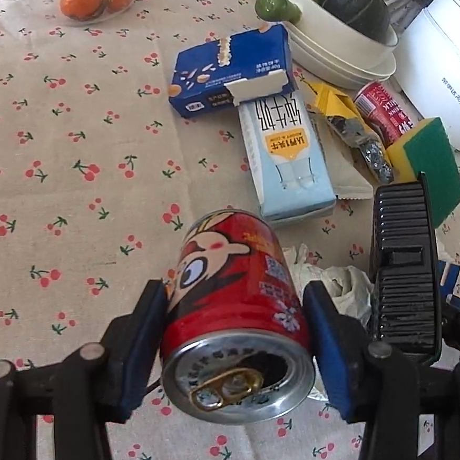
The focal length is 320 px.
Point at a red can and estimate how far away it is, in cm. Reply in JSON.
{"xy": [237, 313], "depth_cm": 8.9}
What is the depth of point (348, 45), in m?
0.28
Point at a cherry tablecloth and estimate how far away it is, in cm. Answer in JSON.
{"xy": [11, 172], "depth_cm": 17.6}
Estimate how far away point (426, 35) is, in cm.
34.2
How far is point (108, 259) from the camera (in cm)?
18.2
